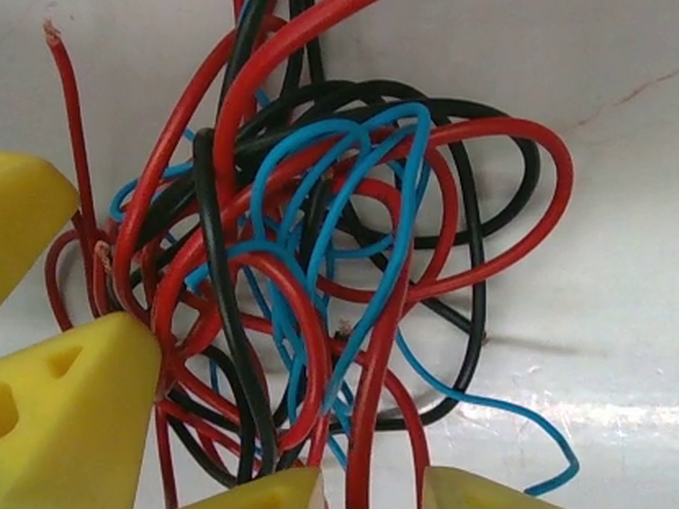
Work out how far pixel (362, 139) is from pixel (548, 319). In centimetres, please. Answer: I'd say 6.8 cm.
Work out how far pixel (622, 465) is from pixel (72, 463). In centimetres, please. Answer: I'd say 12.4 cm.
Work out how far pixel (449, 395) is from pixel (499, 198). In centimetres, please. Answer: I'd say 5.0 cm.
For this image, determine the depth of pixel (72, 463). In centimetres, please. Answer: The depth is 9.8 cm.
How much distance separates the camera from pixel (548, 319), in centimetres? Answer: About 15.1 cm.
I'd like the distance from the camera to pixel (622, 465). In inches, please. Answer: Roughly 6.0 in.
